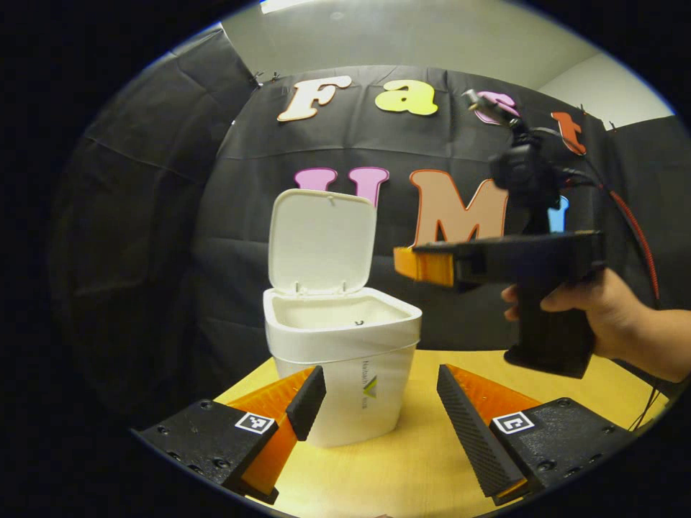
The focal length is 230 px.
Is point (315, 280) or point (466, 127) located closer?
point (315, 280)

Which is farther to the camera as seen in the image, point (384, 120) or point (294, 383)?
point (384, 120)

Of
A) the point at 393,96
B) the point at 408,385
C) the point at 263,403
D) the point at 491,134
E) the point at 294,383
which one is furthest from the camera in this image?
the point at 393,96

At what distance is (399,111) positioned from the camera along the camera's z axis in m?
0.621

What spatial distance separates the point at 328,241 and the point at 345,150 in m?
0.446

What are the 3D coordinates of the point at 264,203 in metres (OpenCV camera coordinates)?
(-0.287, -0.216, 0.736)

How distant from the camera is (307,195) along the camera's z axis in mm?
362

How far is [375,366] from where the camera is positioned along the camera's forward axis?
243 millimetres

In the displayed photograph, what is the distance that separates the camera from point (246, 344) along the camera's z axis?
802 millimetres

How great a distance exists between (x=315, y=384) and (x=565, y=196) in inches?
34.07

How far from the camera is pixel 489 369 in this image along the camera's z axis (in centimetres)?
48.8

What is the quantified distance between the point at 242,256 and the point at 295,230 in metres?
0.495

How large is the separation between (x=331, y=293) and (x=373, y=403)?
23.4 cm

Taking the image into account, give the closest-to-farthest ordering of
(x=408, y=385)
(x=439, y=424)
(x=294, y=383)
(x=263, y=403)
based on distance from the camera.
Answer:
1. (x=263, y=403)
2. (x=294, y=383)
3. (x=439, y=424)
4. (x=408, y=385)

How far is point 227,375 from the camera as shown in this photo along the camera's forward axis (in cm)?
84.1

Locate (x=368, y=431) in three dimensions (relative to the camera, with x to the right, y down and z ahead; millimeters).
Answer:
(19, 317, 267)

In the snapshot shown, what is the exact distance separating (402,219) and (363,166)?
225 mm

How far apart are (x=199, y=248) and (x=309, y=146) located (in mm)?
614

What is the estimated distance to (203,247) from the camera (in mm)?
790

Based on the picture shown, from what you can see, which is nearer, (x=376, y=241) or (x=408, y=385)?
(x=408, y=385)

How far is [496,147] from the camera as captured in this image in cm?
53.3

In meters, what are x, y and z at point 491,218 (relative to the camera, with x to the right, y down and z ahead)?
(0.426, -0.141, 0.560)

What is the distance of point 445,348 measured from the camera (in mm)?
664
